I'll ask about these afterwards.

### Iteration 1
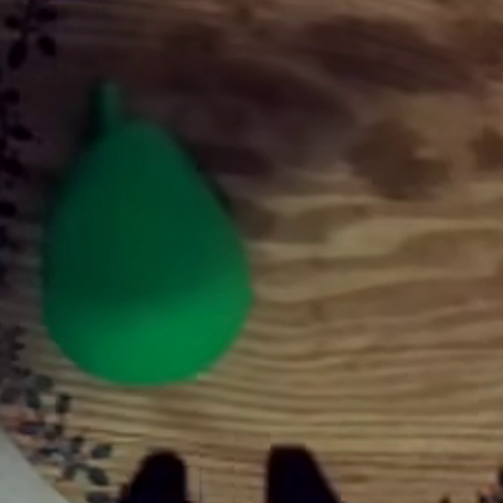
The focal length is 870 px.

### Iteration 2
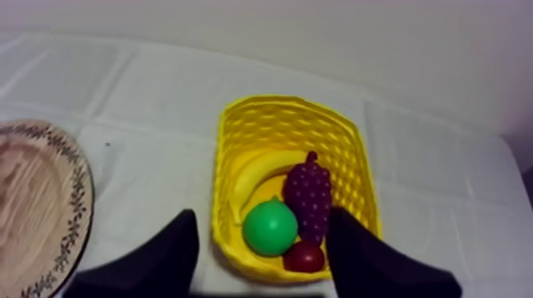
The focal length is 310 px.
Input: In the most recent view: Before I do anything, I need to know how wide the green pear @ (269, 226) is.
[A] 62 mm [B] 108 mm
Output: [A] 62 mm
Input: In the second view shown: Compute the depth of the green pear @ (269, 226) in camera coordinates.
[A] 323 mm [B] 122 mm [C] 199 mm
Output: [A] 323 mm
